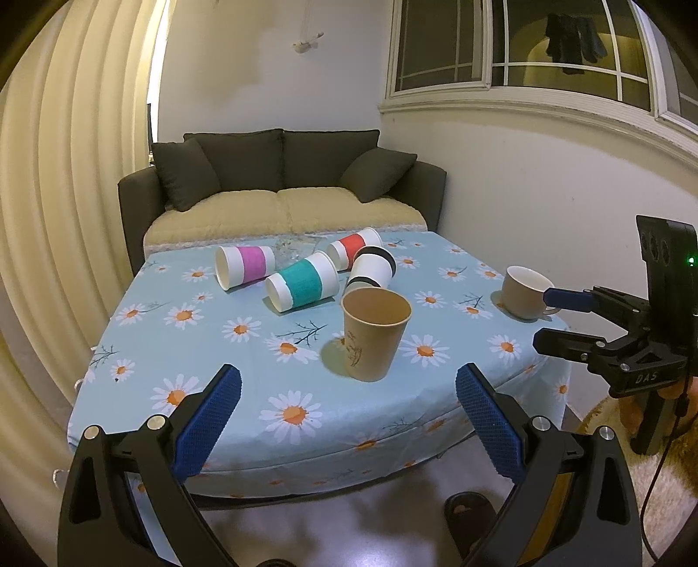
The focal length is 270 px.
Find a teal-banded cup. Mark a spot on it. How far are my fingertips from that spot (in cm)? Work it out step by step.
Where the fingertips would meet: at (350, 362), depth ~ 13.1 cm
Teal-banded cup: at (311, 280), depth ~ 37.2 cm
Forward = object depth - fingertip depth = 37.2 - 13.1 = 24.1 cm
Right of the fingertips ~ -5.5 cm
Down from the fingertips ~ -5.1 cm
Distance = sqrt(forward**2 + right**2 + down**2) = sqrt(24.1**2 + (-5.5)**2 + (-5.1)**2) = 25.2 cm
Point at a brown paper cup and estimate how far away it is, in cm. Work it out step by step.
Location: (376, 313)
Edges: (374, 287), (382, 377)
Size in pixels = sqrt((382 - 374)**2 + (377 - 287)**2) = 90 px
Physical size ~ 9.9 cm
Depth = focal length * physical size / size in pixels = 270 * 9.9 / 90 = 29.7 cm
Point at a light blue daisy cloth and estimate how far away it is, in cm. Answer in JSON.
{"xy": [306, 428], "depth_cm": 23.1}
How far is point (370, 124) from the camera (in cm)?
146.0
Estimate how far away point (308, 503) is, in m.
0.458
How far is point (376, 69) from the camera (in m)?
1.250
